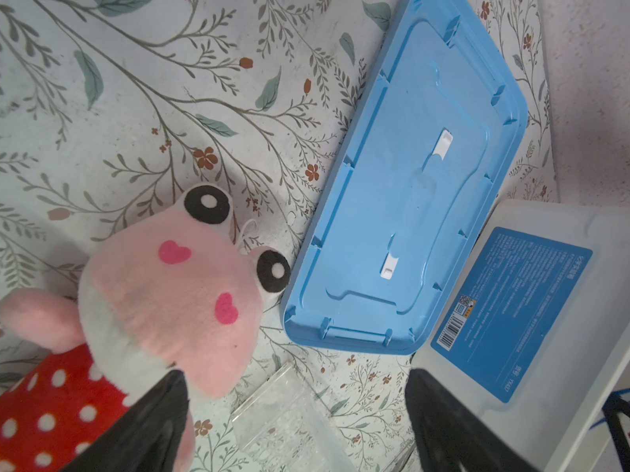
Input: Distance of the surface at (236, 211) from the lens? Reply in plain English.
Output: The depth is 209 mm.
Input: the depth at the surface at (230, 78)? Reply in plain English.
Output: Close to 181 mm.
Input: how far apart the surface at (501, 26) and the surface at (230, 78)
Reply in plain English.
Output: Just about 314 mm.
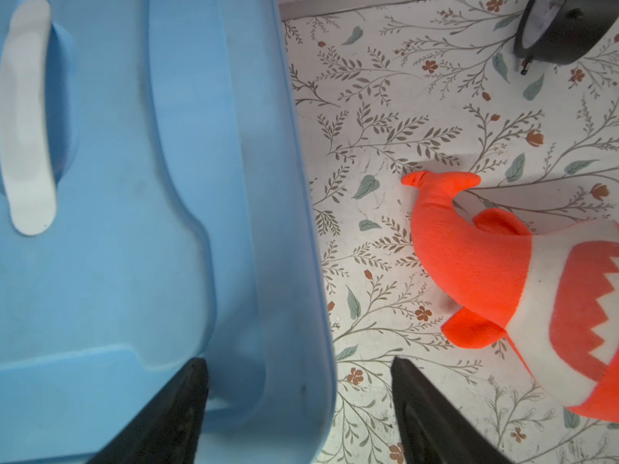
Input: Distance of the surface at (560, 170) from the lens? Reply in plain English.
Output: The depth is 266 mm.
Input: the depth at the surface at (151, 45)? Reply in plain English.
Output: Close to 114 mm.
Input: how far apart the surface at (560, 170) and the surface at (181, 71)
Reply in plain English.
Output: Just about 343 mm.
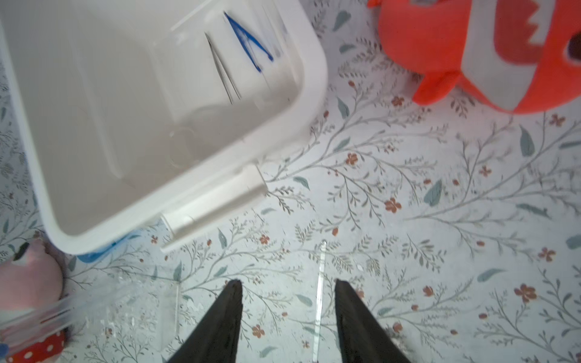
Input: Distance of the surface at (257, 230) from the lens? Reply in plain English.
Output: The depth is 299 mm.
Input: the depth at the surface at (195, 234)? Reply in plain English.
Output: Close to 160 mm.
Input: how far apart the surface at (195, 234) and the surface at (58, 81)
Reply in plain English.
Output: Just about 200 mm.
